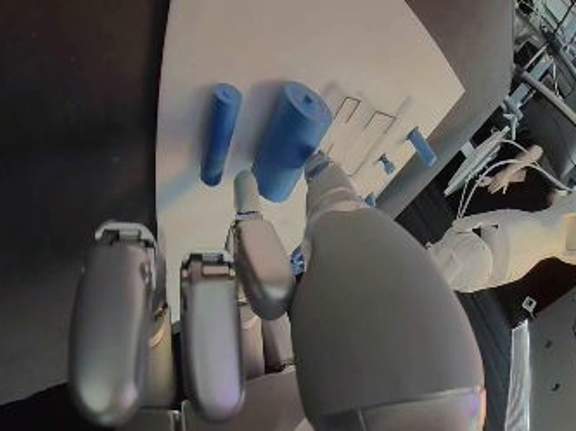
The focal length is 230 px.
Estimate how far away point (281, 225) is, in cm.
27.1
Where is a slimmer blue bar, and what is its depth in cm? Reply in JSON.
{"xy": [222, 130], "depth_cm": 10.8}
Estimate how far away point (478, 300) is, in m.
1.877
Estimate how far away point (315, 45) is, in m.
0.118
